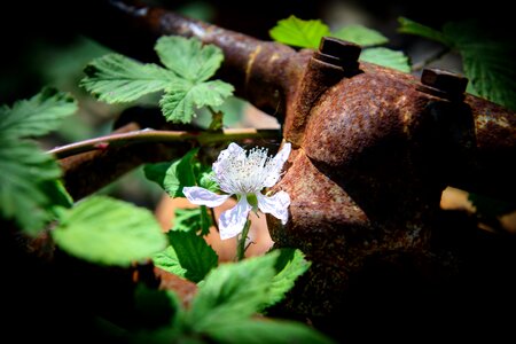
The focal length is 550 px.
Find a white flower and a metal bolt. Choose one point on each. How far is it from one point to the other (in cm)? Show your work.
White flower: pixel (244, 186), depth ≈ 20.3 cm
Metal bolt: pixel (444, 81), depth ≈ 18.7 cm
Offset across the image ≈ 7.7 cm
Depth offset = 20.3 - 18.7 = 1.6 cm
Straight-line distance = sqrt(offset across the image^2 + depth offset^2) = sqrt(7.7^2 + 1.6^2) = 7.9 cm
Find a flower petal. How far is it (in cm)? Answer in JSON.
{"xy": [203, 196], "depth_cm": 20.4}
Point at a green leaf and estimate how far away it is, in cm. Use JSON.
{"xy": [109, 232], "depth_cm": 15.8}
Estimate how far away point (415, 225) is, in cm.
18.5
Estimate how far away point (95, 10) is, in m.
0.297
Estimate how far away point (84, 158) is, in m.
0.237
